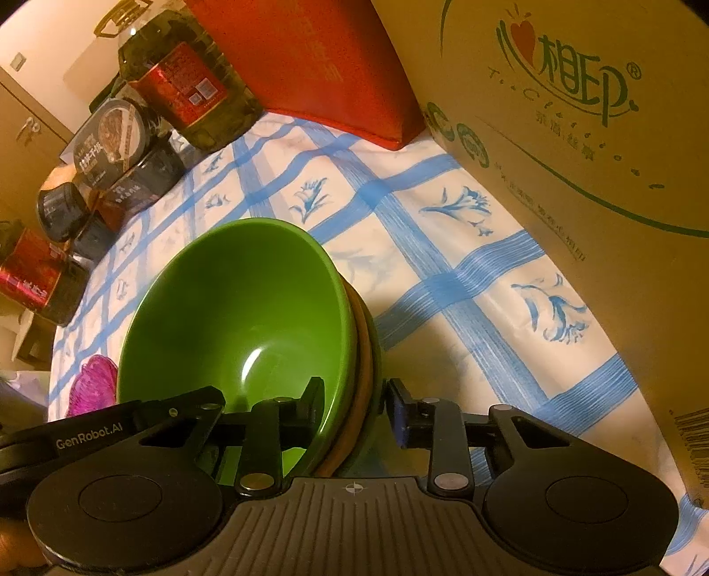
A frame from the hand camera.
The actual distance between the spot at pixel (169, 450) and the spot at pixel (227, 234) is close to 5 inches.
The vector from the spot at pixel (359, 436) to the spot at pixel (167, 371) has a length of 5 inches.
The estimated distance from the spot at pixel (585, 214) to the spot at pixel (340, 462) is 6 inches.
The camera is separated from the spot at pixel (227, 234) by 6 inches.
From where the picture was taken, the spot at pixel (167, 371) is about 7 inches away.
